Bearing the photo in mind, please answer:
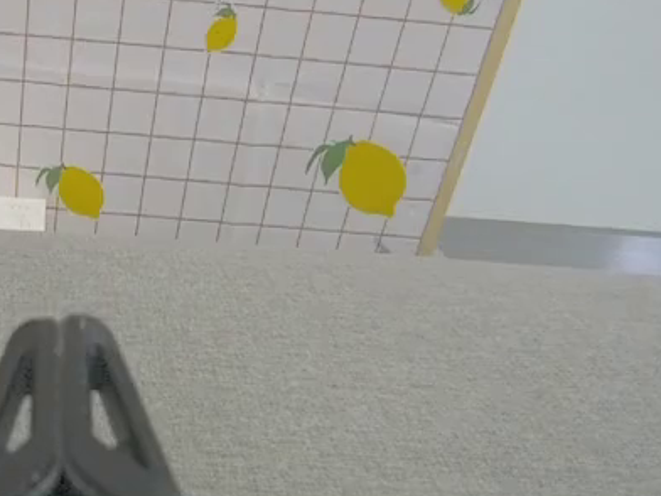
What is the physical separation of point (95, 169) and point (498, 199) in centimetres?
61.0

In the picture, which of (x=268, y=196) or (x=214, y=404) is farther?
(x=268, y=196)

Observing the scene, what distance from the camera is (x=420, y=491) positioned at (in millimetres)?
313

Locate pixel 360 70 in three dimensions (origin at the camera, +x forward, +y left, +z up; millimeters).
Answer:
(961, -27, 191)

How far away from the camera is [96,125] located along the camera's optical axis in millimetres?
902

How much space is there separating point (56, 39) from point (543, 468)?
26.91 inches

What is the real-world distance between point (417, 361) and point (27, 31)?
62.3cm

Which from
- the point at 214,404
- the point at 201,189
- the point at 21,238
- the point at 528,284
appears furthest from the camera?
the point at 201,189

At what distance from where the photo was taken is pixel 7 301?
0.359 metres

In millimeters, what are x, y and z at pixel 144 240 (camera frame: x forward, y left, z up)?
(445, 97, 5)

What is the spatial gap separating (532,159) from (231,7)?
1.816 ft

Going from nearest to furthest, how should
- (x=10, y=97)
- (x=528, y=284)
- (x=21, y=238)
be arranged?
1. (x=21, y=238)
2. (x=528, y=284)
3. (x=10, y=97)

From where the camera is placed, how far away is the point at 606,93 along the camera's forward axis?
126.7 centimetres

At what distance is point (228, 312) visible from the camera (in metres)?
0.390

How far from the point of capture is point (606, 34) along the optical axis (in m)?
1.224

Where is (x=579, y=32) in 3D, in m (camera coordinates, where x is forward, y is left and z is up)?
(1.213, -0.295, 0.269)

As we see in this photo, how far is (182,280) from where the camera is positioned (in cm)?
41.2

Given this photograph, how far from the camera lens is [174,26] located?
87.7cm

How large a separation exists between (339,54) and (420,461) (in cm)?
68.1

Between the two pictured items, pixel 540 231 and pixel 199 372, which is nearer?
pixel 199 372

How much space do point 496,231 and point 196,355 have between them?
3.352 ft

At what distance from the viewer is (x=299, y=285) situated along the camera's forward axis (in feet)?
1.418

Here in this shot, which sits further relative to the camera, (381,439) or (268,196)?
(268,196)
